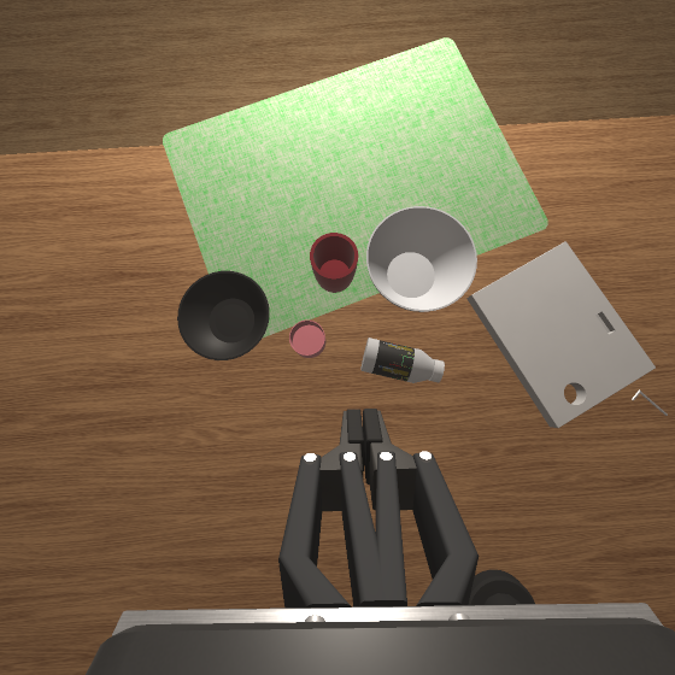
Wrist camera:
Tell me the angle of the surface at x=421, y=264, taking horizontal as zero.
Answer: 1 degree
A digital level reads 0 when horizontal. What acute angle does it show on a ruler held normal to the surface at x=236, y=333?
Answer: 88 degrees
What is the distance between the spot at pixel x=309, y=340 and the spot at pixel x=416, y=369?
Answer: 6 inches
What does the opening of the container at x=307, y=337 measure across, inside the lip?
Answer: 2 inches
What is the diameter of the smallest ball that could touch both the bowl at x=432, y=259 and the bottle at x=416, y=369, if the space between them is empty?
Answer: 2 inches
